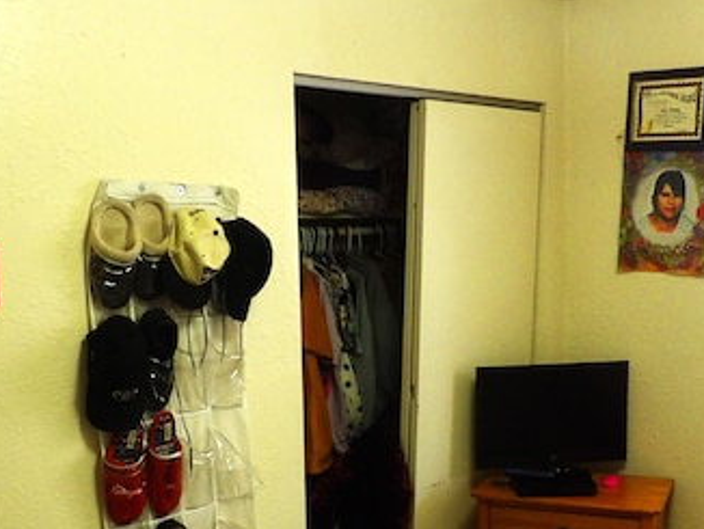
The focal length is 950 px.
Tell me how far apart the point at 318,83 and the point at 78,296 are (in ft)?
3.38

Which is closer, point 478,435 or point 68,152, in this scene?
point 68,152

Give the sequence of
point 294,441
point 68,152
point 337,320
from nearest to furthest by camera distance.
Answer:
1. point 68,152
2. point 294,441
3. point 337,320

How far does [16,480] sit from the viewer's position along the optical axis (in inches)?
91.2

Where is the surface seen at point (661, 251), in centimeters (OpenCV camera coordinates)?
(111, -5, 337)

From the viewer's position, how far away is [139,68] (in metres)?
2.55

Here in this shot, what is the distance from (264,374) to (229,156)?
635 mm

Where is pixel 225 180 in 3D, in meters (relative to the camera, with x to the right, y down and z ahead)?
(-0.35, -0.23, 2.73)

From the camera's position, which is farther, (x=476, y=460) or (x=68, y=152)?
(x=476, y=460)

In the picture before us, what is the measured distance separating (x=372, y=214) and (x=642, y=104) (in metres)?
1.07

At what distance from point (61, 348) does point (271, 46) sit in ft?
3.48

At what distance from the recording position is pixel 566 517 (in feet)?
10.2

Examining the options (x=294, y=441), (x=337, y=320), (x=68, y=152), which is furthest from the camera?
(x=337, y=320)

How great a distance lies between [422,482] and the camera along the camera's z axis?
337cm

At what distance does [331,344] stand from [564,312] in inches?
37.9

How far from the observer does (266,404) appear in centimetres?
280

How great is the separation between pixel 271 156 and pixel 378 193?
3.25 ft

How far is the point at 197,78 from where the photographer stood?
2663mm

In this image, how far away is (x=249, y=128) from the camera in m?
2.77

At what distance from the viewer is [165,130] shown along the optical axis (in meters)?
2.60

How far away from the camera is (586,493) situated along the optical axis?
318cm

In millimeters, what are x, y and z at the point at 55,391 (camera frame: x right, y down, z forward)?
(-736, 319, 2385)

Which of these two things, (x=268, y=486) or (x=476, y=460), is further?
(x=476, y=460)
